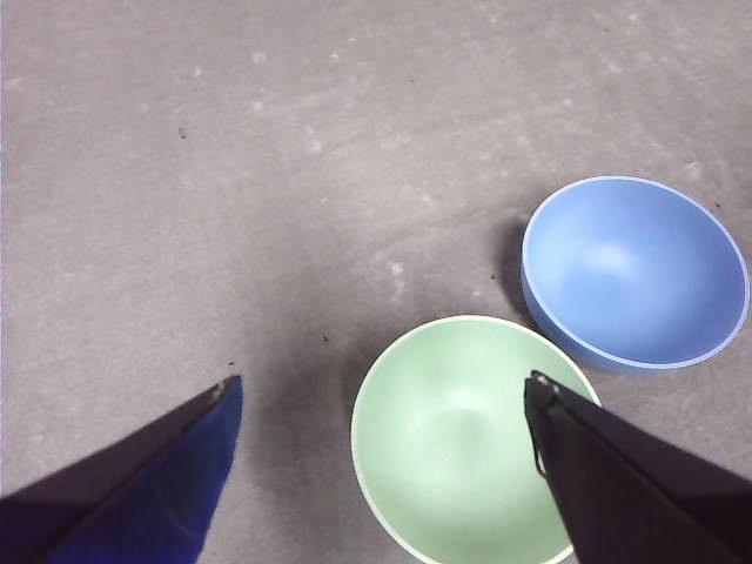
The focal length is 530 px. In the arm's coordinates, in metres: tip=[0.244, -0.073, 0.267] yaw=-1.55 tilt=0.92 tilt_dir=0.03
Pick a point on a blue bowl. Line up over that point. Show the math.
Blue bowl: at (636, 281)
Where the gripper would land: (393, 515)
Gap right in the image ≈ 0.197 m
Gap up in the image ≈ 0.181 m
Image right, in the arm's axes = (cos(yaw), sin(yaw)) = (cos(-1.55), sin(-1.55)) = (0.021, -1.000)
Image up, in the arm's axes = (-sin(yaw), cos(yaw)) = (1.000, 0.021)
Move = gap right × image right + gap up × image up = 0.197 × (0.021, -1.000) + 0.181 × (1.000, 0.021) = (0.185, -0.193) m
Target = tip + move = (0.244, -0.073) + (0.185, -0.193) = (0.429, -0.266) m
Length of the move = √(0.185² + (-0.193)²) = 0.267 m
Lined up to begin with (within 0.02 m)? 0.267 ≥ 0.02, so no
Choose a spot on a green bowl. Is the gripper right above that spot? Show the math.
Green bowl: at (452, 487)
Where the gripper would land: (393, 515)
Gap right in the image ≈ 0.039 m
Gap up in the image ≈ 0.025 m
Image right, in the arm's axes = (cos(yaw), sin(yaw)) = (cos(-1.55), sin(-1.55)) = (0.021, -1.000)
Image up, in the arm's axes = (-sin(yaw), cos(yaw)) = (1.000, 0.021)
Move = gap right × image right + gap up × image up = 0.039 × (0.021, -1.000) + 0.025 × (1.000, 0.021) = (0.026, -0.038) m
Target = tip + move = (0.244, -0.073) + (0.026, -0.038) = (0.270, -0.111) m
Length of the move = √(0.026² + (-0.038)²) = 0.046 m
Lined up (within 0.02 m)? 0.046 ≥ 0.02, so no
